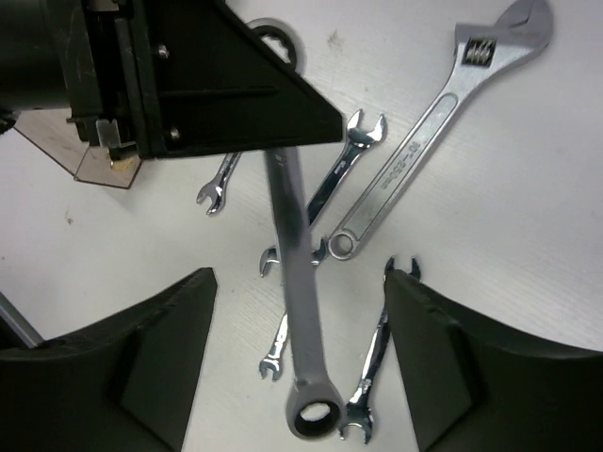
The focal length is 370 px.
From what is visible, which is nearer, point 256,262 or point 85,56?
point 85,56

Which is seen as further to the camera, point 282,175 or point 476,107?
point 476,107

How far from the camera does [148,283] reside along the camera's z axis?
38.5 centimetres

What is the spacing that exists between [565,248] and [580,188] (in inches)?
1.68

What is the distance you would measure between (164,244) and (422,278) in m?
0.252

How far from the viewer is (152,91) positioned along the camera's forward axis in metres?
0.131

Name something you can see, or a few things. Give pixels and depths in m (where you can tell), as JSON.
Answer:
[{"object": "adjustable wrench", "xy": [424, 141], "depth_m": 0.292}, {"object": "long grey ring-end wrench", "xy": [300, 273]}]

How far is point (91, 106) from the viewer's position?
12.3 cm

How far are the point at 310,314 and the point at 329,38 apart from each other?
0.836ft

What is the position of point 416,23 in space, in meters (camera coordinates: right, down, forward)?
(0.098, -0.166, 0.303)

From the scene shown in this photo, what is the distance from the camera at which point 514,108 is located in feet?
0.897

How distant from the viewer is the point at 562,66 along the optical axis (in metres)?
0.264

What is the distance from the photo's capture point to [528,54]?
26.3 cm

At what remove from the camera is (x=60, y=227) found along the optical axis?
0.438m

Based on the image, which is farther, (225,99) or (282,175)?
(282,175)

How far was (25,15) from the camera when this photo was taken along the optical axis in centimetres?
12.2

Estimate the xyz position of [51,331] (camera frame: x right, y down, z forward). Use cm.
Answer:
(-29.0, 12.6, 43.2)

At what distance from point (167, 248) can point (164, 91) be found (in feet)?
0.872
